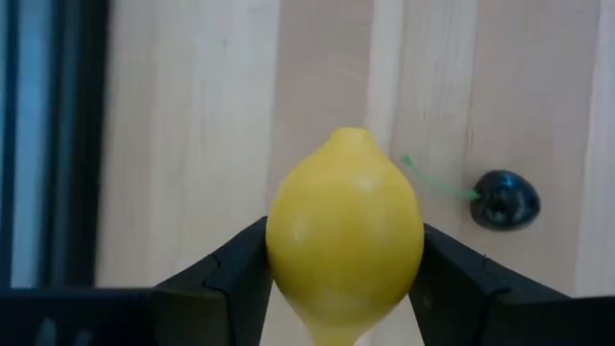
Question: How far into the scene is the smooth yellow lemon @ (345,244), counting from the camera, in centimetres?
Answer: Roughly 7.1 cm

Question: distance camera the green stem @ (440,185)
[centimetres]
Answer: Roughly 14.3 cm

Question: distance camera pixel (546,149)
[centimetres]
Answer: Roughly 13.5 cm

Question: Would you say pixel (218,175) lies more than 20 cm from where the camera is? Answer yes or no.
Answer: No

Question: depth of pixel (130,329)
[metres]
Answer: Roughly 0.036 m

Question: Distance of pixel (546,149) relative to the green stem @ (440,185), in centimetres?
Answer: Roughly 4.7 cm

